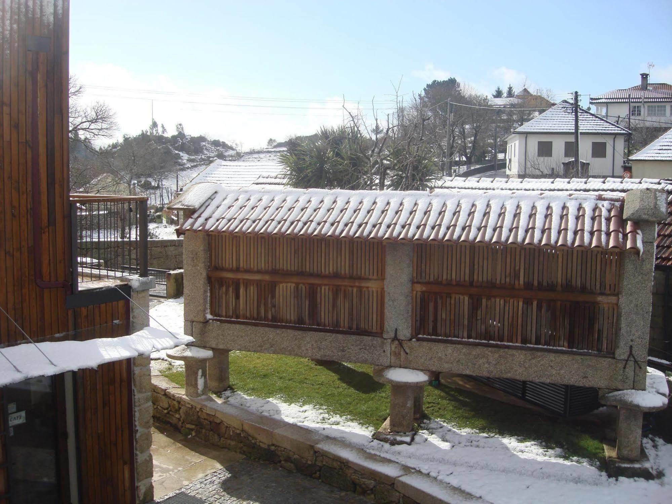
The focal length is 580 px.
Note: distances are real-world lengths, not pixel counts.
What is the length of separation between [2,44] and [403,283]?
5108 mm

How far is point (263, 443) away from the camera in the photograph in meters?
8.05

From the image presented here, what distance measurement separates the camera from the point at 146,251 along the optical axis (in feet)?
22.9

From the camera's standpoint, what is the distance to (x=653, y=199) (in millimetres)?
6445

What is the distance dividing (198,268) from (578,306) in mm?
5113

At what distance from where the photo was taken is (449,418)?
335 inches

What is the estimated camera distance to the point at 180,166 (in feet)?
180

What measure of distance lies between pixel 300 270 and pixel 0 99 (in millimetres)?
4066

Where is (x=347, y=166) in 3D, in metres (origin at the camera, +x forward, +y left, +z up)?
(13.09, -0.25, 1.92)

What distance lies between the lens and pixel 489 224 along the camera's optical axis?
6.93m

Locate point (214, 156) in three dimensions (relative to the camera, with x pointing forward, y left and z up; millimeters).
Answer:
(60094, 12570, 9827)

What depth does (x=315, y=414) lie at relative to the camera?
8664mm

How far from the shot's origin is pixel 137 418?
666 cm

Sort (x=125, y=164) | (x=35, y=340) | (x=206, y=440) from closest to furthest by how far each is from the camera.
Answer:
(x=35, y=340) → (x=206, y=440) → (x=125, y=164)

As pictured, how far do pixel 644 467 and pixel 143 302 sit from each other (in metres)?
6.09

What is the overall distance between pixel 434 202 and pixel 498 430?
3.32 meters

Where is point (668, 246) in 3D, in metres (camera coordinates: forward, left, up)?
(9.38, -5.36, 0.09)

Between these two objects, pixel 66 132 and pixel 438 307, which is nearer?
pixel 66 132

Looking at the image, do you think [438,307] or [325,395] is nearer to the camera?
[438,307]

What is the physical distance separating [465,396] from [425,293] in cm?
269

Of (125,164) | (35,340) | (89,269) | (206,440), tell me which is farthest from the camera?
(125,164)

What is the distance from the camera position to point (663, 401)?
6711mm

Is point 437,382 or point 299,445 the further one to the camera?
point 437,382
